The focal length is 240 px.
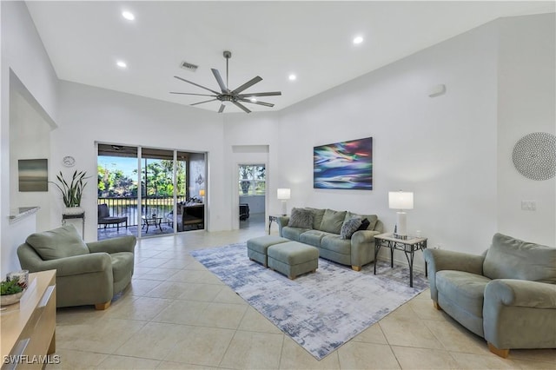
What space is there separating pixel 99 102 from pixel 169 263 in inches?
163

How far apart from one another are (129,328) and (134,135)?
4.93 metres

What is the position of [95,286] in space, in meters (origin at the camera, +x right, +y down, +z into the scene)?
(-1.97, 1.09, 2.56)

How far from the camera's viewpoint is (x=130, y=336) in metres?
2.20

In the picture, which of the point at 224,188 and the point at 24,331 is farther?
the point at 224,188

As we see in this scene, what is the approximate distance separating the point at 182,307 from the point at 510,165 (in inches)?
176

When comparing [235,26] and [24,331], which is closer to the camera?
[24,331]

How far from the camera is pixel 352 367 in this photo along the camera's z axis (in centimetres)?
184

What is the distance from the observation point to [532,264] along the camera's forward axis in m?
2.21

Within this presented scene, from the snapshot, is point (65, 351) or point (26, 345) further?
point (65, 351)

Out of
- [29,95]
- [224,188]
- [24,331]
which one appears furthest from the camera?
[224,188]

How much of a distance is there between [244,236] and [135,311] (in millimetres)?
3795

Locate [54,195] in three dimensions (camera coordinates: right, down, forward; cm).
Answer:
(-468, 23, 500)

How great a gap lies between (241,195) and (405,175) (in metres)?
6.28

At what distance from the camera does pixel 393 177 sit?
14.2 feet

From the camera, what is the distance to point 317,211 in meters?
5.37

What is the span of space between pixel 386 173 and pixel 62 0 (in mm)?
5250

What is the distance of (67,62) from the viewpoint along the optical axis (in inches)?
170

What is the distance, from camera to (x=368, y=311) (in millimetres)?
2641

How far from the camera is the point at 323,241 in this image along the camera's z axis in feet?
14.2

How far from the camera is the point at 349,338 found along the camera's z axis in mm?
2180

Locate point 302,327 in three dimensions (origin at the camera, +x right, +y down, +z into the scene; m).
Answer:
(0.24, 1.40, 2.33)

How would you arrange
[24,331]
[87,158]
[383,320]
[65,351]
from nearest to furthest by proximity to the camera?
[24,331]
[65,351]
[383,320]
[87,158]
